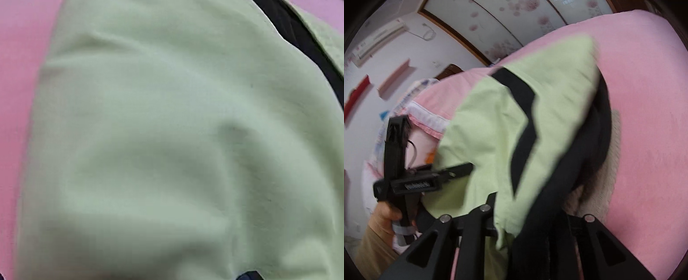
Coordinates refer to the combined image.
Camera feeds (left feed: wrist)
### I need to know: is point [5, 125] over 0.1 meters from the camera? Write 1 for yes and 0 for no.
1

